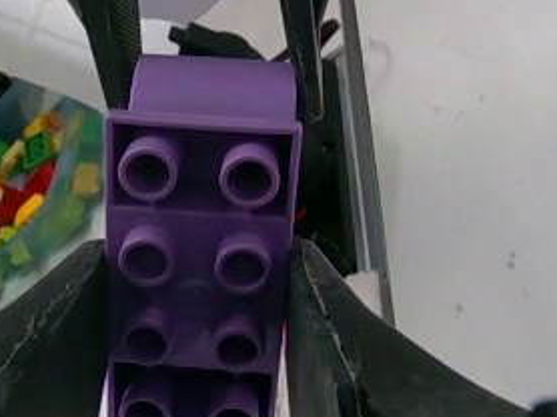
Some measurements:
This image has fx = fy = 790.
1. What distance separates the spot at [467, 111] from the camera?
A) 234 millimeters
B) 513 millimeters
B
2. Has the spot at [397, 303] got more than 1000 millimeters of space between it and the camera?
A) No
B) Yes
A
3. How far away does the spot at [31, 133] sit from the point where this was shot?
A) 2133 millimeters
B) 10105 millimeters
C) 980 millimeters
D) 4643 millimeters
C
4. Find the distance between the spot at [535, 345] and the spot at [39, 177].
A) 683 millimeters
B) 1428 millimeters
A
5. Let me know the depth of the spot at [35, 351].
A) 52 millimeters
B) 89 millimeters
B
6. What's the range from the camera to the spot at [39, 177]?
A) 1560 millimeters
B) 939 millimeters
B
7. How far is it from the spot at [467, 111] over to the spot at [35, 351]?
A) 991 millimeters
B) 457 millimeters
B
